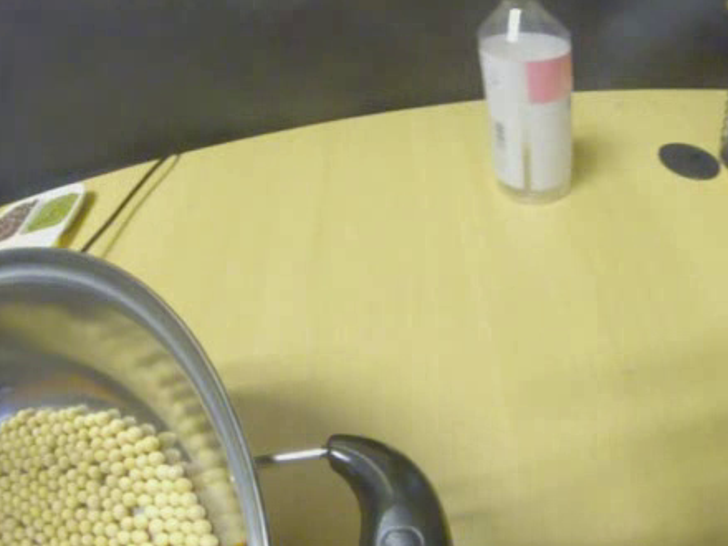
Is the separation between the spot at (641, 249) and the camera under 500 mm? Yes
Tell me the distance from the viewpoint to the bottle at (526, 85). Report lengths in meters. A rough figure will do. 0.31
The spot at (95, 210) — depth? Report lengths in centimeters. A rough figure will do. 54
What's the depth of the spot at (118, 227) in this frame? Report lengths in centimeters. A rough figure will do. 50
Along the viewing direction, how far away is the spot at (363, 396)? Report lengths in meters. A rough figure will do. 0.30
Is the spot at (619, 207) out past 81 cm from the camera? No
